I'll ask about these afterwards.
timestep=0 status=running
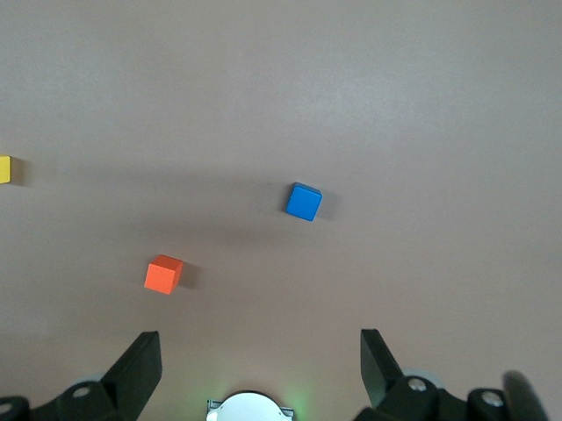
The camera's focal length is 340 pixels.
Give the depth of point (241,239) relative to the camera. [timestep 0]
0.648 metres
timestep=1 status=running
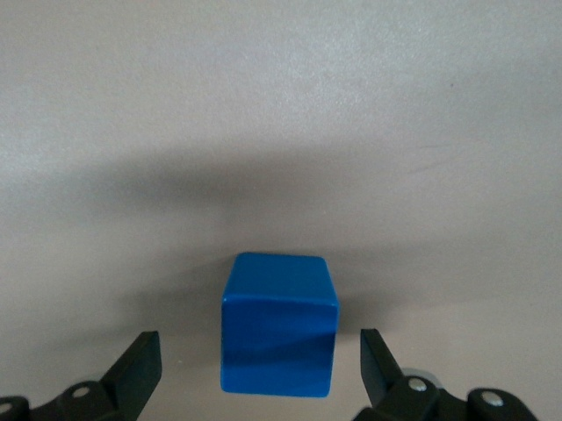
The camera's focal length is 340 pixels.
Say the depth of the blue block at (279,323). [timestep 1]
0.142 metres
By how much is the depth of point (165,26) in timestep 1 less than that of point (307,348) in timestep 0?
0.539 metres
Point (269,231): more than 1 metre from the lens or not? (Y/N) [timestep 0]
N
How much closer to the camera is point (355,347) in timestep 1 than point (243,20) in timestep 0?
0.359 metres
